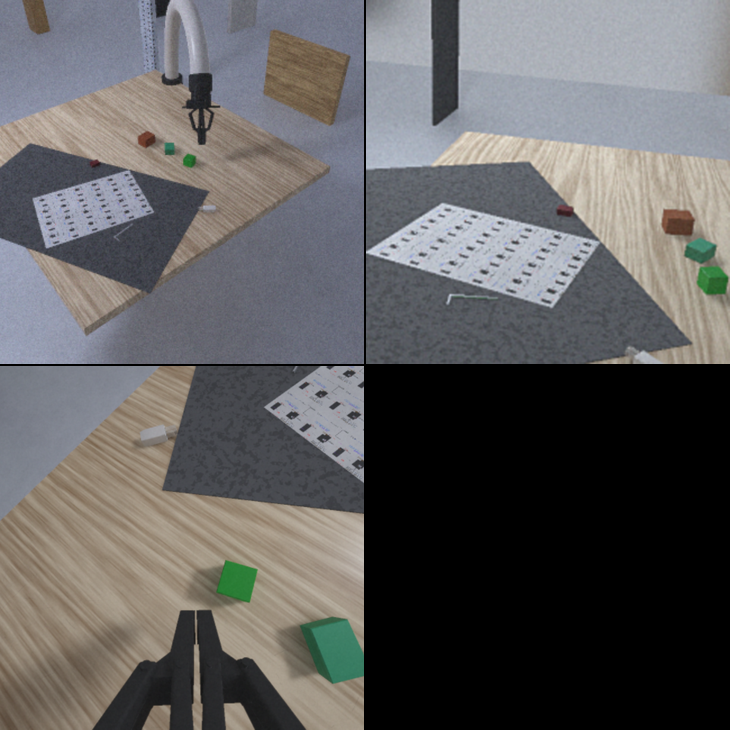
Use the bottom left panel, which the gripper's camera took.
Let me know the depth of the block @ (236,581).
155 mm
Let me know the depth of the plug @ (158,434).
238 mm
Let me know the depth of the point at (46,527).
246 mm
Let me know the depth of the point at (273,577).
176 mm
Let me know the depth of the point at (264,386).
243 mm
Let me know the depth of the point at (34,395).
1351 mm
